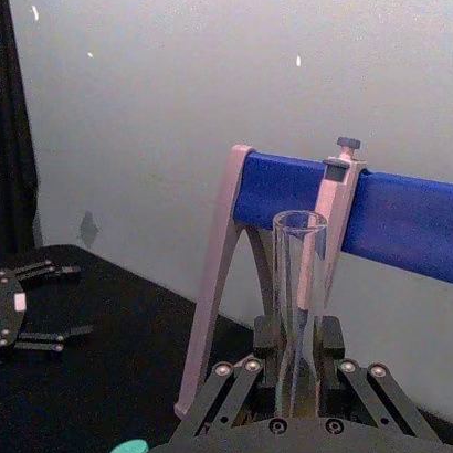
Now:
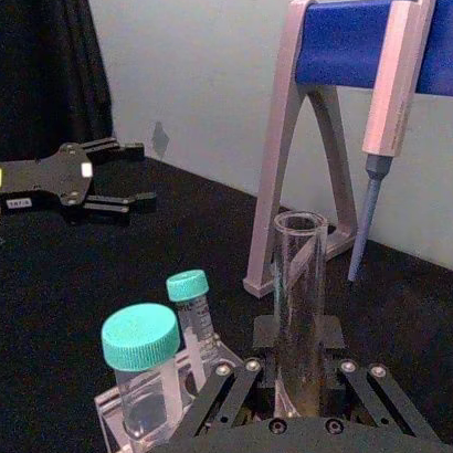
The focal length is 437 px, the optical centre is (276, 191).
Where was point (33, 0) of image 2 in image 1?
out of view
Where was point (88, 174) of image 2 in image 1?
[22, 307]
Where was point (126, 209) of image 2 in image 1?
[60, 347]
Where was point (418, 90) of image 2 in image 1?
[343, 248]
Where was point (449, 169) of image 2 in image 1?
[370, 294]
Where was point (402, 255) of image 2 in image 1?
hidden
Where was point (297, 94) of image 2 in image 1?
[236, 229]
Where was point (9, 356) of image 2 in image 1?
out of view
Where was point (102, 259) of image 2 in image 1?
[22, 379]
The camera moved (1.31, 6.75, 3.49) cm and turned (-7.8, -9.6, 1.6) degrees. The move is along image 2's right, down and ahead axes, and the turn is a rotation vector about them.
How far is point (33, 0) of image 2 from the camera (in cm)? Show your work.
Match in image 1: out of view, so can't triangulate
Estimated depth: about 88.7 cm
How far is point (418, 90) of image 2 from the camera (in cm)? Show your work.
Match in image 1: (343, 248)
Lens distortion: small
Corrected for the turn = (343, 248) rotated by (7.8, 9.6, -1.6) degrees = (421, 186)
Parallax in y = 186 - 90 = 96 px
Pixels from centre = 186 - 191 = -5 px
Depth = (focal length * move down - pixels from centre * move ahead) / parallax = (437 * 6.75 - (-5) * 3.49) / 96 = (2949.75 - (-17.45)) / 96 = 2967.2 / 96 = 30.9 cm
